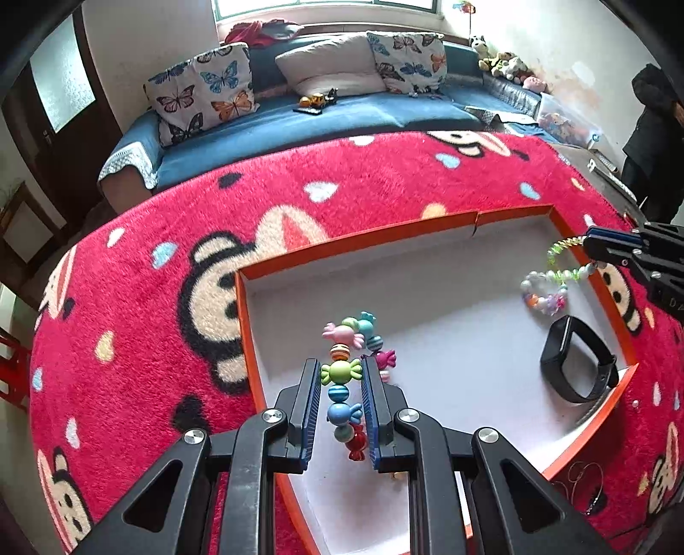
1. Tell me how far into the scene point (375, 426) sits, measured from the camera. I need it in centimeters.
roughly 7.7 cm
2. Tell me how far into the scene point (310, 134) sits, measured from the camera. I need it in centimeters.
roughly 92.0 cm
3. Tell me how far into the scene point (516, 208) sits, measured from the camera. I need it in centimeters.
roughly 18.6 cm
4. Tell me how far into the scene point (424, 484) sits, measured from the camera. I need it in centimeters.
roughly 5.3 cm
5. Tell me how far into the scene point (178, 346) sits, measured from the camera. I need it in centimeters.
roughly 16.2 cm
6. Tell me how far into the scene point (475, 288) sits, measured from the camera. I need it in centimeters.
roughly 17.9 cm
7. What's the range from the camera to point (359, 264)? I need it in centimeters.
roughly 18.3 cm
